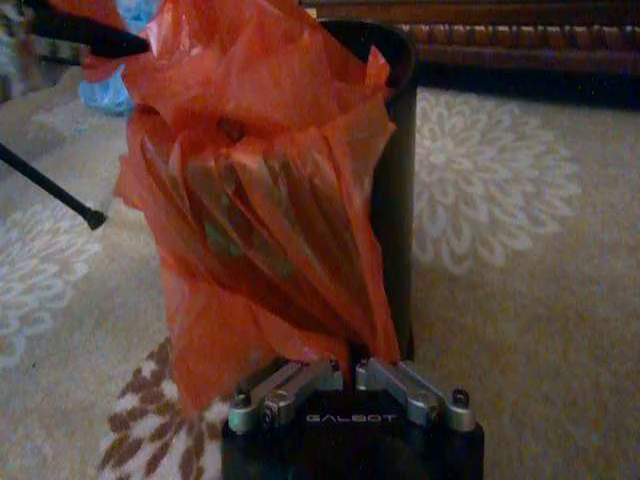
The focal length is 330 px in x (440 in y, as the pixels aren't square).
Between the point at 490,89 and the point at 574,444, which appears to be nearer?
the point at 574,444

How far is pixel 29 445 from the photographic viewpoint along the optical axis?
0.388 metres

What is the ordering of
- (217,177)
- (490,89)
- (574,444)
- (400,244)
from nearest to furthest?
(217,177) → (400,244) → (574,444) → (490,89)

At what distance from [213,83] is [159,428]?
0.322 metres

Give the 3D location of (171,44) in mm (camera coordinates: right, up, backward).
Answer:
(-103, 103, -220)

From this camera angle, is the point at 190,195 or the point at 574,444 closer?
the point at 190,195

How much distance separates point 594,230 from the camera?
0.458m

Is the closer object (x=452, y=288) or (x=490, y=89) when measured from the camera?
(x=452, y=288)

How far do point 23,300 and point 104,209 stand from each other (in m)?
0.199

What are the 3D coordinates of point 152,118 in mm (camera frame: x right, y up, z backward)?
(-103, 58, -195)

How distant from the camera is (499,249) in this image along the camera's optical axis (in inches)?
18.39

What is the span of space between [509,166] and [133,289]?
661 mm

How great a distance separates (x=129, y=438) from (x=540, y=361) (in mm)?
473

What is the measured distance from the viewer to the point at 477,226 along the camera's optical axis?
1.644ft

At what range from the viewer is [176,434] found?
0.370 meters

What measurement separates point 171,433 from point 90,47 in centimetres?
30.2

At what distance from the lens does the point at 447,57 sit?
0.668 meters

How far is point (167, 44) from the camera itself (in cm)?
22.1

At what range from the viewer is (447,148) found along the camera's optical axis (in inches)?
25.13

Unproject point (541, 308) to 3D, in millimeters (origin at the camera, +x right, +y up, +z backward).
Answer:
(270, -58, -401)

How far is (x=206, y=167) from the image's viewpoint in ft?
0.558

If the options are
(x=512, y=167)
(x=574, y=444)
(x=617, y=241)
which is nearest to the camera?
(x=574, y=444)

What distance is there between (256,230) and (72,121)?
47.97 inches
